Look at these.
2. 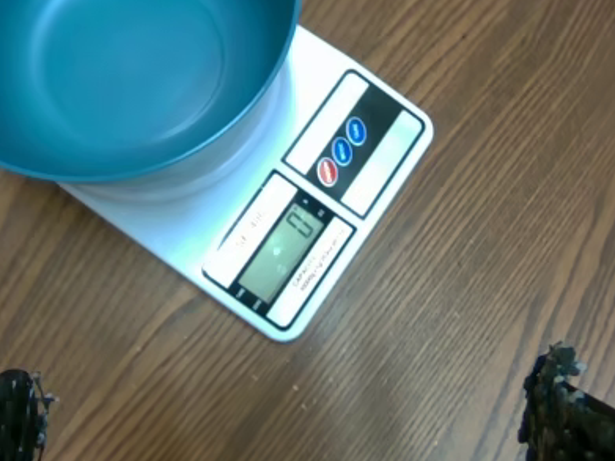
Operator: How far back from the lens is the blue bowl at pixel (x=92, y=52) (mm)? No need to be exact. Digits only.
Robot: 261
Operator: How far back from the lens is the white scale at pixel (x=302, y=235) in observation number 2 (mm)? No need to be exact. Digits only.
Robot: 273
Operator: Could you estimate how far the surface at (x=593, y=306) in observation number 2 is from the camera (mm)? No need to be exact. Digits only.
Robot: 294
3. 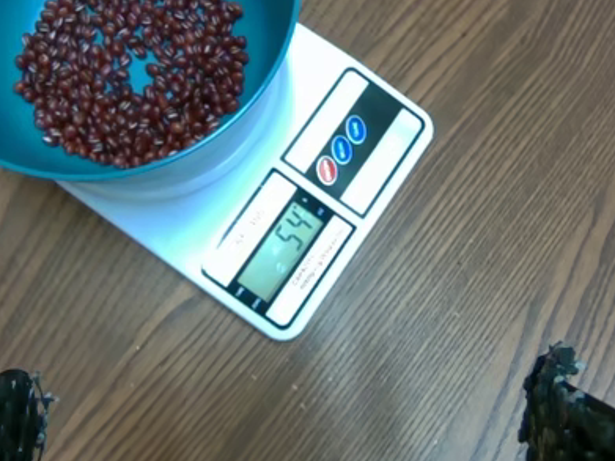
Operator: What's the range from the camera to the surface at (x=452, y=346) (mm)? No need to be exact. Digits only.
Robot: 285
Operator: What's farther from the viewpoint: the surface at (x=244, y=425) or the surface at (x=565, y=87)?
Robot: surface at (x=565, y=87)
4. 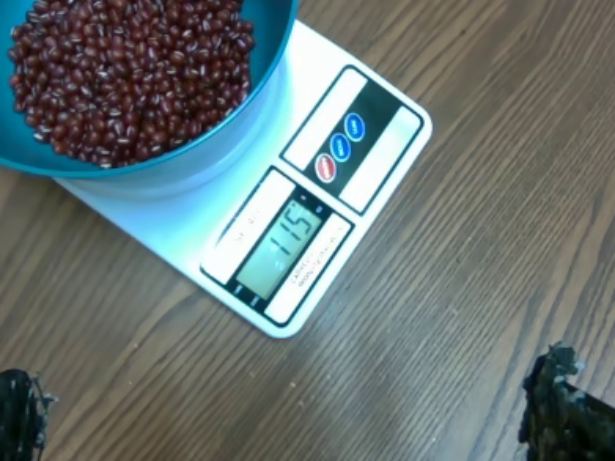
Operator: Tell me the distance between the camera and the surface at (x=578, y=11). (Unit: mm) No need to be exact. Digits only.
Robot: 324
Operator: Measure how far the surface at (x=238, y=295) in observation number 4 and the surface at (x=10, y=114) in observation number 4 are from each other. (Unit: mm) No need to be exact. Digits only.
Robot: 141
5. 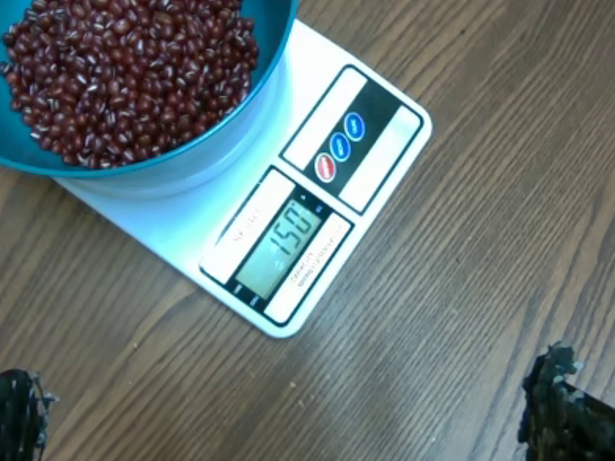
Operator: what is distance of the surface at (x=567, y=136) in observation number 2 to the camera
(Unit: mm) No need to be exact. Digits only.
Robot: 311
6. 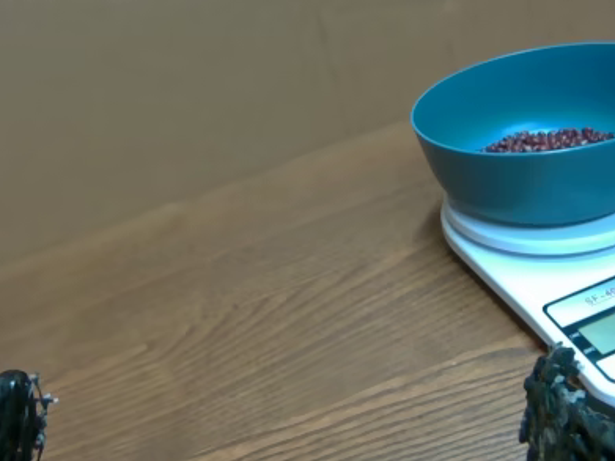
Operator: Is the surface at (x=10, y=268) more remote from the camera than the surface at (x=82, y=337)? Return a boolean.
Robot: True
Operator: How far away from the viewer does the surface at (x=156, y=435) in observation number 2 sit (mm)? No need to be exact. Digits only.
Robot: 269
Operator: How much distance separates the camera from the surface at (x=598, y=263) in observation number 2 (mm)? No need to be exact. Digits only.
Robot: 299
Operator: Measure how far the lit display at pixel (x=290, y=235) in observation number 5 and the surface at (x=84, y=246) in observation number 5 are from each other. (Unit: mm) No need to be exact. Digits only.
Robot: 116
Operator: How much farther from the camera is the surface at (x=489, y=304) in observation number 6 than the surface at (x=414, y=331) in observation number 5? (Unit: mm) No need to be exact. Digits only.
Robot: 46
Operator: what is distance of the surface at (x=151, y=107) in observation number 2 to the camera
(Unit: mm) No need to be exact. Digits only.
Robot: 260
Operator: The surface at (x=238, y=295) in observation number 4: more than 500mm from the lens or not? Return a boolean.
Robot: False
